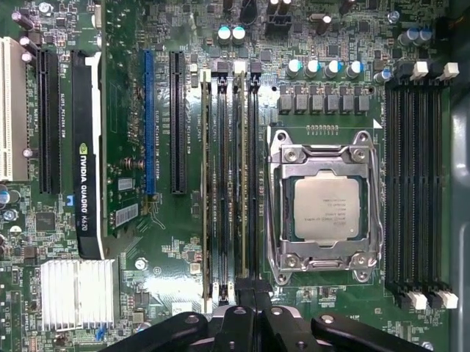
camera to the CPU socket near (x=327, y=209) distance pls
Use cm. The depth of the CPU socket near (x=327, y=209) is 18.9 centimeters.
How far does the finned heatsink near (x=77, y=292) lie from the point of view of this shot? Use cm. The depth of the finned heatsink near (x=77, y=292) is 18.0 centimeters.
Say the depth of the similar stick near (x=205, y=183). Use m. From where the picture was taken, the similar stick near (x=205, y=183) is about 0.182 meters away.
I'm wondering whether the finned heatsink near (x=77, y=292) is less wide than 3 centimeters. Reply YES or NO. NO
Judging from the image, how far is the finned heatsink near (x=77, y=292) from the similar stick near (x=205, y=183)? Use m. The straight-line distance between the finned heatsink near (x=77, y=292) and the similar stick near (x=205, y=183) is 0.105 meters.
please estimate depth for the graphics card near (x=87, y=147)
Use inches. The range from the camera to the graphics card near (x=87, y=147) is 4.7 inches.
